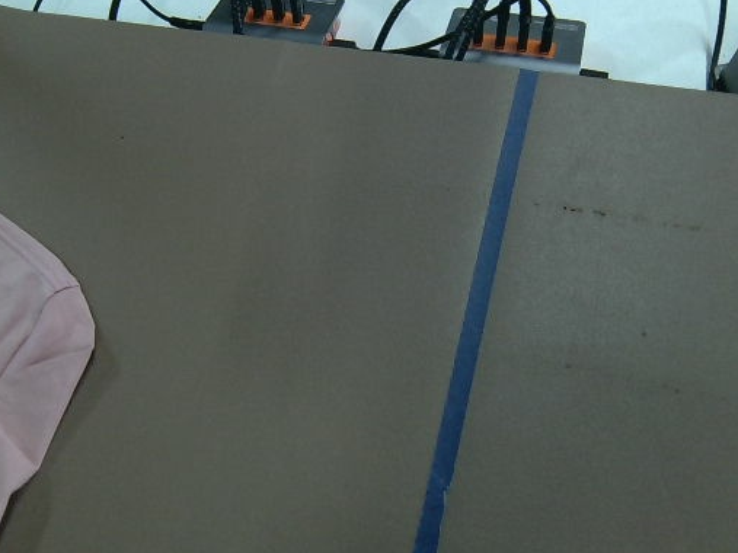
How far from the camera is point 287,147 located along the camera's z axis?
1.211 ft

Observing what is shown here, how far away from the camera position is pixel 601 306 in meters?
0.322

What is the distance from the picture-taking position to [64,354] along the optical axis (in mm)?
335

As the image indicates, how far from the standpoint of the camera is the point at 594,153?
351 millimetres

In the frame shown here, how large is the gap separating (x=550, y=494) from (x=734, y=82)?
30.4cm

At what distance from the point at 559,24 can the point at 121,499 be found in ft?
1.329

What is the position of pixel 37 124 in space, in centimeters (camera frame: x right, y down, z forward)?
(-19.6, -9.0, 39.1)

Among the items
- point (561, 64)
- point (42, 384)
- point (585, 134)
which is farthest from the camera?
point (561, 64)

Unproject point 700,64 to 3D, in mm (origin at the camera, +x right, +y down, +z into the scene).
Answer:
(227, -145, 477)

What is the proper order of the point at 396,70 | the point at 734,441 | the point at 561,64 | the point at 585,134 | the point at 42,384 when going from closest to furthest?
the point at 734,441 → the point at 42,384 → the point at 585,134 → the point at 396,70 → the point at 561,64

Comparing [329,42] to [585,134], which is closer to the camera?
[585,134]

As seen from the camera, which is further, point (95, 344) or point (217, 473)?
point (95, 344)

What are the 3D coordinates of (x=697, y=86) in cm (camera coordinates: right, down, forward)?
(22.2, -12.9, 47.1)

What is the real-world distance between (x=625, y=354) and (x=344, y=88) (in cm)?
20.4

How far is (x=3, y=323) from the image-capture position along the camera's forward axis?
0.346m

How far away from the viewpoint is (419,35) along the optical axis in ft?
1.614

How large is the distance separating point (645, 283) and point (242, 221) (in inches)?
7.97

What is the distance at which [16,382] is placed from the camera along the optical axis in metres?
0.331

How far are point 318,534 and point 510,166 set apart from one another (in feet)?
0.670

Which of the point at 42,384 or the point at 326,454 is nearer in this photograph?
the point at 326,454

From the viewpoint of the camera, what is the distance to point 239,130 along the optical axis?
37.6 cm

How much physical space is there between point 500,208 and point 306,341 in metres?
0.118

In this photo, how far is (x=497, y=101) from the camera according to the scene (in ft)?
1.204
